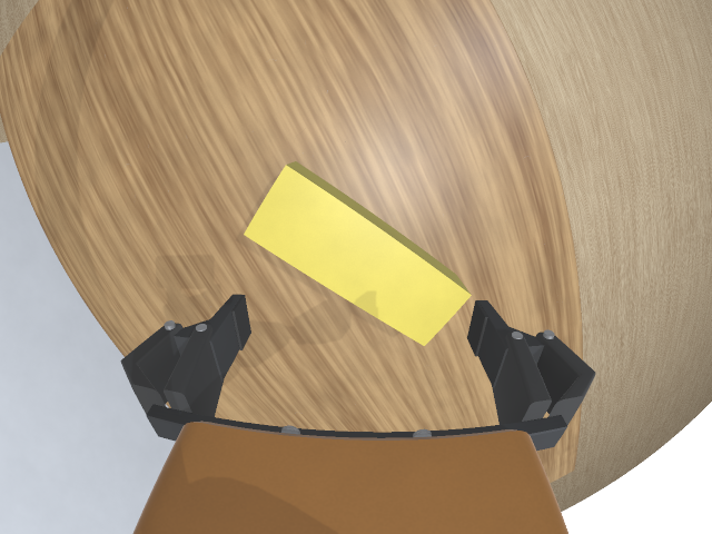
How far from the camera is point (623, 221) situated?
1148 mm

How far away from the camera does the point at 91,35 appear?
168mm

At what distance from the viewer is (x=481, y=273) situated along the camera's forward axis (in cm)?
27.0

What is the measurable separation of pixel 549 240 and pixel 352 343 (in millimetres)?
212

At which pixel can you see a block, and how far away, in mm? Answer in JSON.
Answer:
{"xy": [356, 254], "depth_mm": 218}

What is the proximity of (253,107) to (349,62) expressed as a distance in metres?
0.081

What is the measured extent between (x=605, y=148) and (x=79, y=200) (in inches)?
64.89

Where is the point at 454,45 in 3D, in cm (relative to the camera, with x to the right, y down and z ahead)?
(7.6, -17.2, 19.6)

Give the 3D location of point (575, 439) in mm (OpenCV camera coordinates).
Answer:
(379, 298, 398)

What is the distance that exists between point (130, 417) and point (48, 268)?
304 mm

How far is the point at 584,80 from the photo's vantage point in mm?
912

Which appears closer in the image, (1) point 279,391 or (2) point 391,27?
(2) point 391,27

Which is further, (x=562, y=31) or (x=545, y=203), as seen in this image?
(x=562, y=31)

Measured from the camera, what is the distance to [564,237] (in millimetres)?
258

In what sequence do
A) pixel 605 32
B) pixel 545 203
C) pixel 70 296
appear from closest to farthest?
pixel 545 203, pixel 70 296, pixel 605 32

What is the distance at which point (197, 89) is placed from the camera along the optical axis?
20.4cm

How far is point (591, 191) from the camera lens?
3.597ft

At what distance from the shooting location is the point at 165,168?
0.745ft
